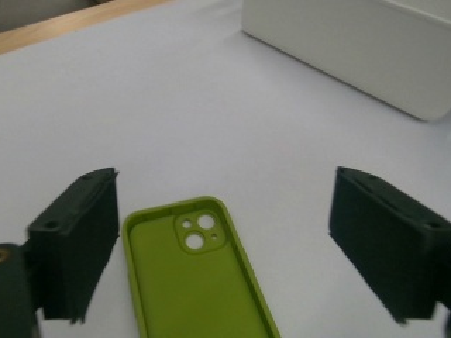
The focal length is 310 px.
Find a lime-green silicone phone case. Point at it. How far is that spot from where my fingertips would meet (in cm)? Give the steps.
Where the fingertips would meet: at (219, 189), depth: about 11.4 cm
Lime-green silicone phone case: at (198, 299), depth: about 19.1 cm
Forward = object depth - fingertip depth = 19.1 - 11.4 = 7.7 cm
Right of the fingertips: about -0.7 cm
Down from the fingertips: about 7.4 cm
Distance = sqrt(forward^2 + right^2 + down^2) = sqrt(7.7^2 + (-0.7)^2 + 7.4^2) = 10.7 cm
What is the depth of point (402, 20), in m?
0.275
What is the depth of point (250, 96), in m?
0.328
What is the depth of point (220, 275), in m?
0.201
